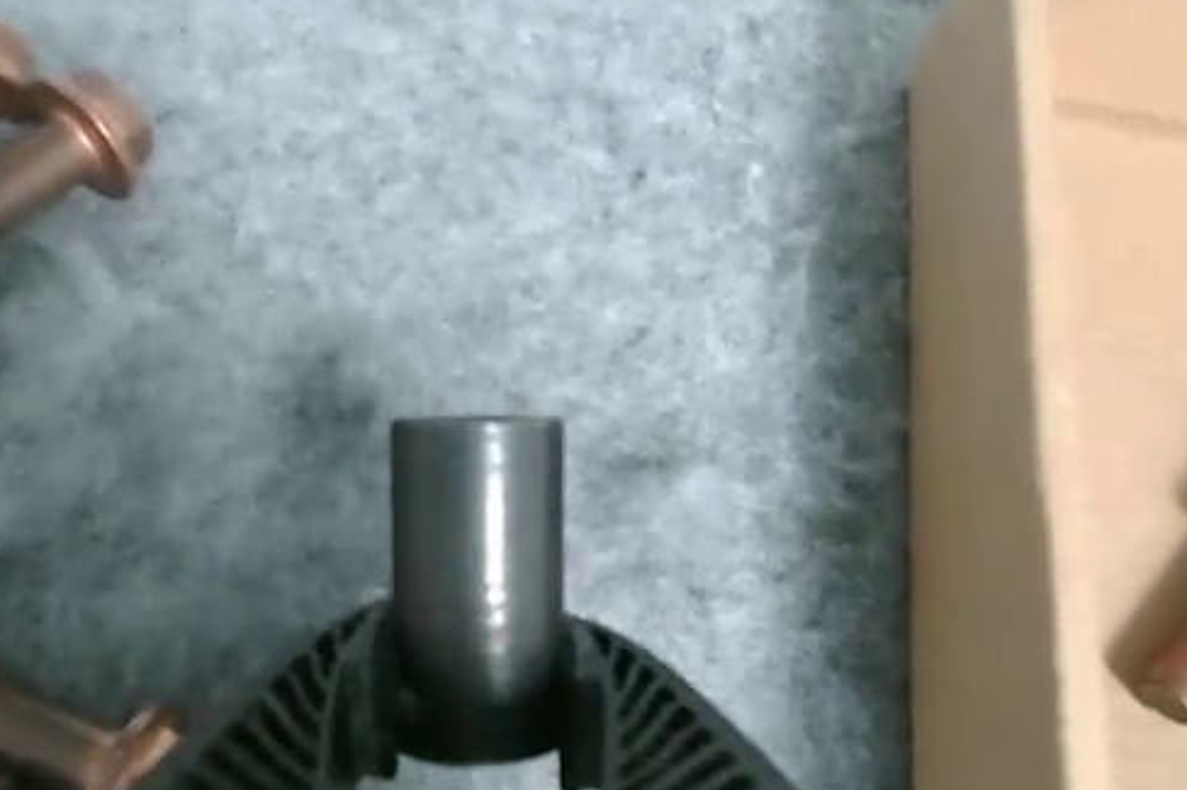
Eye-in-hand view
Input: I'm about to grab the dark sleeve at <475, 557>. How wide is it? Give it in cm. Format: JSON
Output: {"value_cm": 1.9}
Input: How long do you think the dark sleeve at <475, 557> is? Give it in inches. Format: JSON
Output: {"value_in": 1.5}
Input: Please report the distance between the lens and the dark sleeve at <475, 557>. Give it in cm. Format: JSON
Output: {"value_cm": 11.6}
